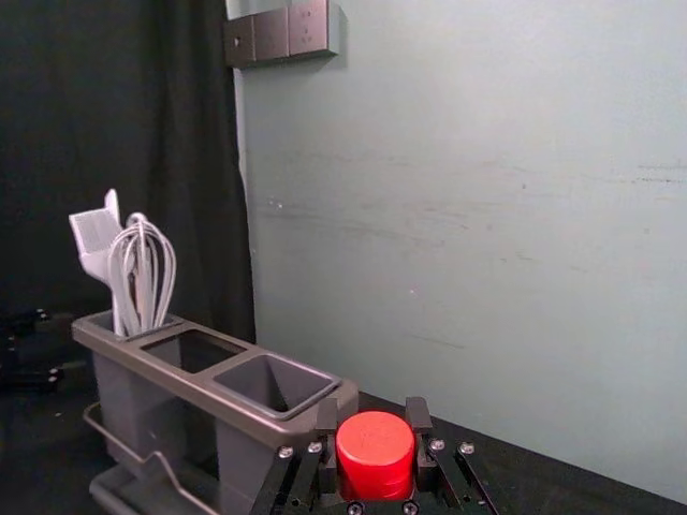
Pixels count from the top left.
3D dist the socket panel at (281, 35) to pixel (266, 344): 67.8 cm.
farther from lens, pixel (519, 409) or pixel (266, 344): Pixel (266, 344).
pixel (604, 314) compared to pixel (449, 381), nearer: Pixel (604, 314).
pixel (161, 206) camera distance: 88.7 cm.
